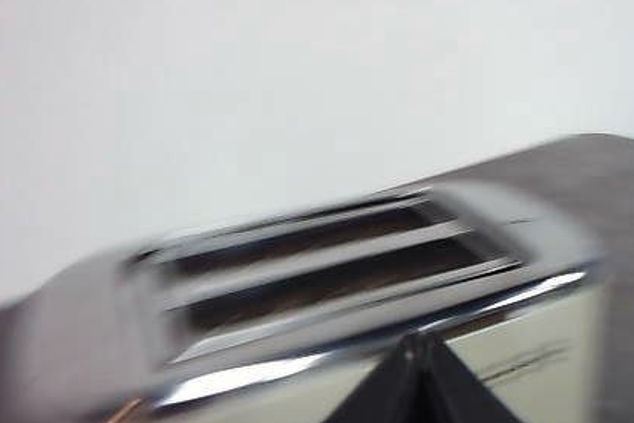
**Question:** The toaster at 175,359, left or right of the fingertips, and how much? In cm, please.
**Answer:** 8.5 centimetres left

**Question:** How far is the toaster at 175,359 from me, looking through this camera? In cm, please.
**Answer:** 24.2 centimetres

**Question:** Given the wrist camera frame, should the end effector be moved up or down to point directly at the toaster at 175,359?
**Answer:** down

